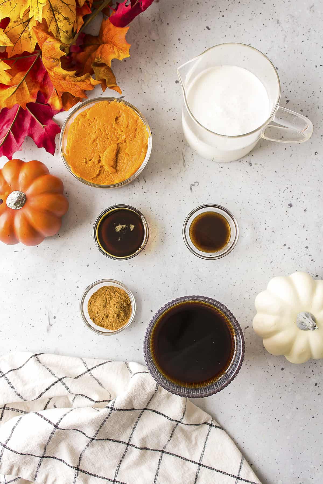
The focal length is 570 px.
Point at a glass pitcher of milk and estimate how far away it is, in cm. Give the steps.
Pixel: (235, 103)
Opposite edges: (180, 67), (301, 142)
Span in the image = sqrt((301 - 180)^2 + (142 - 67)^2) = 142 px
Physical span ≈ 15.5 cm
Distance = focal length * physical span / span in the image = 570 * 15.5 / 142 = 62.2 cm
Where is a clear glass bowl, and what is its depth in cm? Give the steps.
Pixel: (218, 382)
Opposite edges: (148, 368), (244, 339)
Span in the image = sqrt((244 - 148)^2 + (368 - 339)^2) = 100 px
Physical span ≈ 10.9 cm
Distance = focal length * physical span / span in the image = 570 * 10.9 / 100 = 62.1 cm
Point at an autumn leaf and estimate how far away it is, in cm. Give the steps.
Pixel: (58, 71)
Opposite edges: (37, 26), (79, 99)
Span in the image = sqrt((79 - 37)^2 + (99 - 26)^2) = 84 px
Physical span ≈ 9.3 cm
Distance = focal length * physical span / span in the image = 570 * 9.3 / 84 = 63.1 cm
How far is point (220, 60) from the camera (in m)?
0.629
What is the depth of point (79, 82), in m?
0.641
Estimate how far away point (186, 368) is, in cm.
63.1
